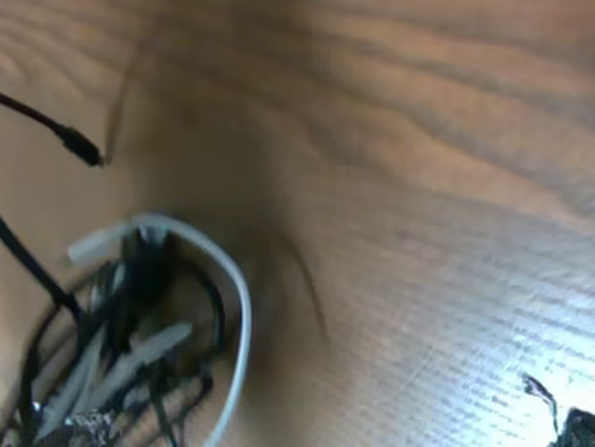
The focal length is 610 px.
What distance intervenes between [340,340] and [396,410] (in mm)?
31

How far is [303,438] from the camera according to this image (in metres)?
0.230

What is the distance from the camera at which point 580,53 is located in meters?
0.150

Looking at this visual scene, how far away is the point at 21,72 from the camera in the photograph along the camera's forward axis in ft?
1.261

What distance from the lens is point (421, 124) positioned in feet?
0.603

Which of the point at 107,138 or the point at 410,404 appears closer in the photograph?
the point at 410,404

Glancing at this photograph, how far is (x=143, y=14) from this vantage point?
28.3 cm

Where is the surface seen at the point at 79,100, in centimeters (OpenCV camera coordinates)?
(-11.7, -6.6, 33.4)

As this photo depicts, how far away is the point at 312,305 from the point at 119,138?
0.479ft

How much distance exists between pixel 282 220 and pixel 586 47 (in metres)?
0.117

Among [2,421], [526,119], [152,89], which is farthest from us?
[2,421]

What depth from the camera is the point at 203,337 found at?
0.884 ft

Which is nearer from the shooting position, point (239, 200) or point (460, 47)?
point (460, 47)

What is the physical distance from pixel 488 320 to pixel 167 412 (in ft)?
0.598

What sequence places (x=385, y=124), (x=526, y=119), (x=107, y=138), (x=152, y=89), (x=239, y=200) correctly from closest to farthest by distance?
(x=526, y=119) → (x=385, y=124) → (x=239, y=200) → (x=152, y=89) → (x=107, y=138)

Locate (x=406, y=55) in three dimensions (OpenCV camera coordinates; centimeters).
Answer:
(3.3, -5.0, 18.5)

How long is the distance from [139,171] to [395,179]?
0.492 feet

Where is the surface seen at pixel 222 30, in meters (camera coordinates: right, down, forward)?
(-0.030, -0.075, 0.245)

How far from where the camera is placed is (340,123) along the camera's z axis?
20.6 cm

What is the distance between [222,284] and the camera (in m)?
0.258

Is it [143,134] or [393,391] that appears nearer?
[393,391]

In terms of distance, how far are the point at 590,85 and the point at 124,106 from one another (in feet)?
0.719

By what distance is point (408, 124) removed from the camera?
0.187m
